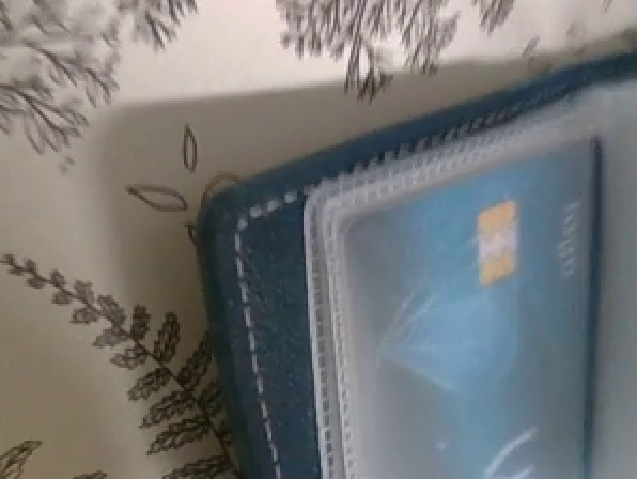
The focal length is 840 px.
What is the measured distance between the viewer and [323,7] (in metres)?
0.11

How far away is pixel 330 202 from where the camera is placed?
95mm

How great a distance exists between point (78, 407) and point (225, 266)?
25 mm

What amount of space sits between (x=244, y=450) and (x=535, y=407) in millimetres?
51

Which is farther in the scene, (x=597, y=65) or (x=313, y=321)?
(x=597, y=65)

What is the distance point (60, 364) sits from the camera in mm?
92

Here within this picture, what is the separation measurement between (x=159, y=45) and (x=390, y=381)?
0.160 feet

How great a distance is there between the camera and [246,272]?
0.09m

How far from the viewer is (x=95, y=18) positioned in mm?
90

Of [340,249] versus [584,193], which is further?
[584,193]

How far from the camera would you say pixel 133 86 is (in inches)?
3.69

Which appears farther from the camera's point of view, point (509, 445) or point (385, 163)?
point (509, 445)

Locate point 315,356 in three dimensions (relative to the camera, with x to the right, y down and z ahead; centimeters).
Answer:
(0.0, 1.4, 9.8)

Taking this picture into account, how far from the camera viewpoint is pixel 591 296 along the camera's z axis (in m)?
0.13

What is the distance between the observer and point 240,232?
9.0 centimetres

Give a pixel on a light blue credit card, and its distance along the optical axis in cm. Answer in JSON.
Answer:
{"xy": [475, 388], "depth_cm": 11.6}

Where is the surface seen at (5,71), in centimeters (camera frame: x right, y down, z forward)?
(-3.2, -1.7, 8.5)

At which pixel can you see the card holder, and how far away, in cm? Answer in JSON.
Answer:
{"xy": [253, 366], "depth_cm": 9.5}

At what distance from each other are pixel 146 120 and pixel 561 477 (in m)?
0.09
